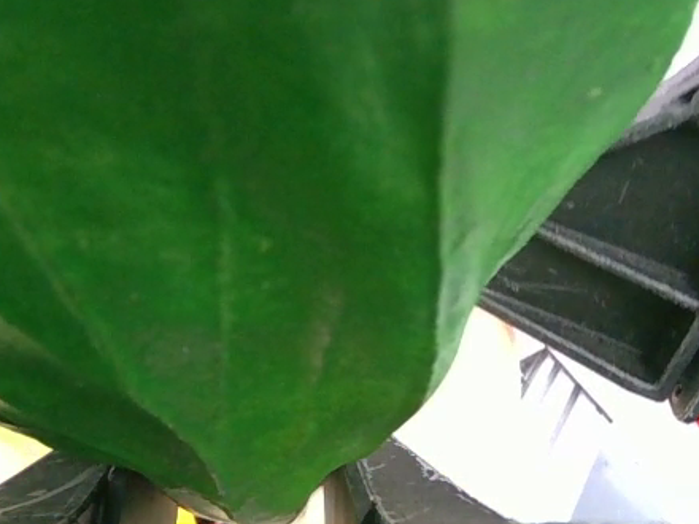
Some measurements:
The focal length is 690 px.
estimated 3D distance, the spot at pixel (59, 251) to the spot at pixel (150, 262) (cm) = 0.8
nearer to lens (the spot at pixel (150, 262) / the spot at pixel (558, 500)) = spot at pixel (150, 262)
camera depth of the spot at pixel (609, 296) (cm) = 16.9
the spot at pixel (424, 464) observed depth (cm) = 9.4
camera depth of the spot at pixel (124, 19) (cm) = 4.8
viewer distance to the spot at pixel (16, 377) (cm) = 6.9
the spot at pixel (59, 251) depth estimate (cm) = 5.9
